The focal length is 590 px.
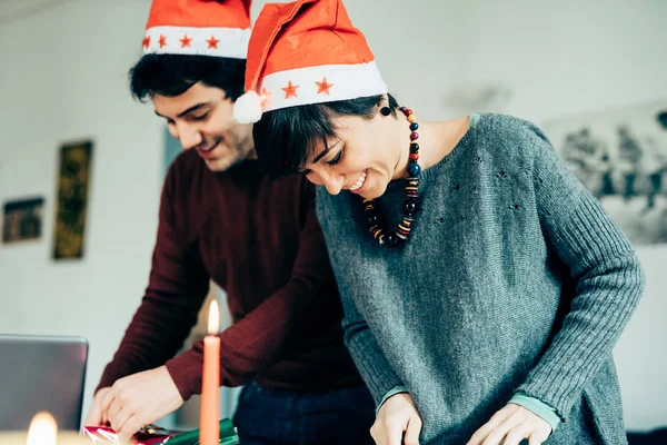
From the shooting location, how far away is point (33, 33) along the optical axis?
310 centimetres

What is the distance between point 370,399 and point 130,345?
0.47m

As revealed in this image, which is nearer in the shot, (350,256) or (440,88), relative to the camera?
(350,256)

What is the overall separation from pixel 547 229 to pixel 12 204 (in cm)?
300

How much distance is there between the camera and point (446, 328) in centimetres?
82

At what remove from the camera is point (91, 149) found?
2814 millimetres

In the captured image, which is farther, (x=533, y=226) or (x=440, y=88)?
(x=440, y=88)

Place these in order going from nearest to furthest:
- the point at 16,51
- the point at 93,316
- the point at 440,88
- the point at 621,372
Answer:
the point at 621,372
the point at 440,88
the point at 93,316
the point at 16,51

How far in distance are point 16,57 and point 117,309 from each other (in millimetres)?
1579

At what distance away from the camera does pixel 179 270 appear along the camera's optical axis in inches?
48.1

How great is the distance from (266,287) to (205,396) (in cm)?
70

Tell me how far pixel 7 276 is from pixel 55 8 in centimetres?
141

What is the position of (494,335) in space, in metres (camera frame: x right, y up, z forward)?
(0.22, -0.15, 0.79)

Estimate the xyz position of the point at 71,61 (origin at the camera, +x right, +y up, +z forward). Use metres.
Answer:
(-1.32, 0.81, 2.95)

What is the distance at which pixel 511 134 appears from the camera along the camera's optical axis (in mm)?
804

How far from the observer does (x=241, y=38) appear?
3.66 feet

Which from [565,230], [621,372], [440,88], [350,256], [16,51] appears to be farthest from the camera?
[16,51]

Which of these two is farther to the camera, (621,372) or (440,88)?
(440,88)

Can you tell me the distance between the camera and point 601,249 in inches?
28.7

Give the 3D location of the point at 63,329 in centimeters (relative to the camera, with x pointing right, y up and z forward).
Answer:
(-128, -51, 279)

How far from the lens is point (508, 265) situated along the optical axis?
2.61 ft

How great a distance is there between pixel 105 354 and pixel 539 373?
7.62ft

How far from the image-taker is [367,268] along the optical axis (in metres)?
0.91
